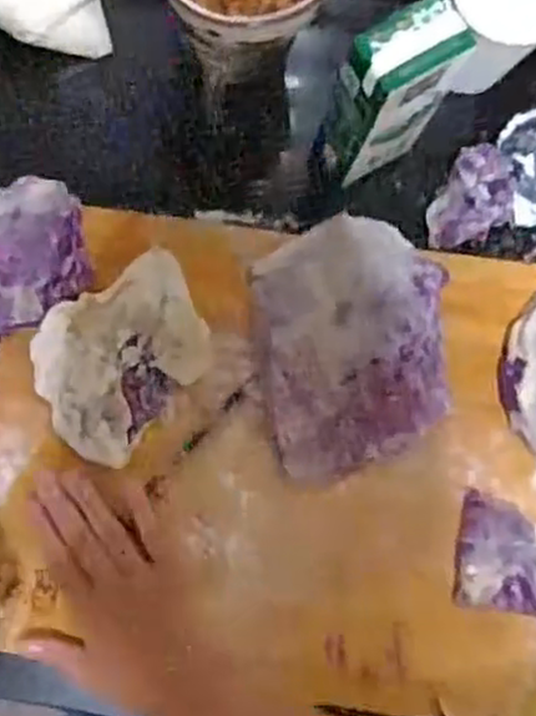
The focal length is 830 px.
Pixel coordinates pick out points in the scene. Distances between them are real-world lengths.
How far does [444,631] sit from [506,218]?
0.27 m

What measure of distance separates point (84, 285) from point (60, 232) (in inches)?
1.53

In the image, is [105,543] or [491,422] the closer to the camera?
[105,543]

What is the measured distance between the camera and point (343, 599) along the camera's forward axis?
1.748 feet

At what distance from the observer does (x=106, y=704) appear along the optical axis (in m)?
0.49

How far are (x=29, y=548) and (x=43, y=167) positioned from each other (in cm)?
28.6

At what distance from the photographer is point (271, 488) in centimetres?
53.5

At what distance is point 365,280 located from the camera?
21.91 inches

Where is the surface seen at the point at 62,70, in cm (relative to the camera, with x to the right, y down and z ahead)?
(-15.1, -20.9, 60.3)

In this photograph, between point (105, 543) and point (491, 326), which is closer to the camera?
point (105, 543)

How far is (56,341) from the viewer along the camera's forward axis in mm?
526

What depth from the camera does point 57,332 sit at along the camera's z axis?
20.72 inches

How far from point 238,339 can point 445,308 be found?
137mm

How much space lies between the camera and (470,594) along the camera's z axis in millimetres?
529

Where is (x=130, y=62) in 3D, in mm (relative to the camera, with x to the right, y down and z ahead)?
(-101, -212, 603)

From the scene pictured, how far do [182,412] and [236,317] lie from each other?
72 mm

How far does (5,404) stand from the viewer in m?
0.52

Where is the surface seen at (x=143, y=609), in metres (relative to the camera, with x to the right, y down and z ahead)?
(-0.078, 0.158, 0.505)

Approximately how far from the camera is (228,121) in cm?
61.1

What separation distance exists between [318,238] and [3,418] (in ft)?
0.78
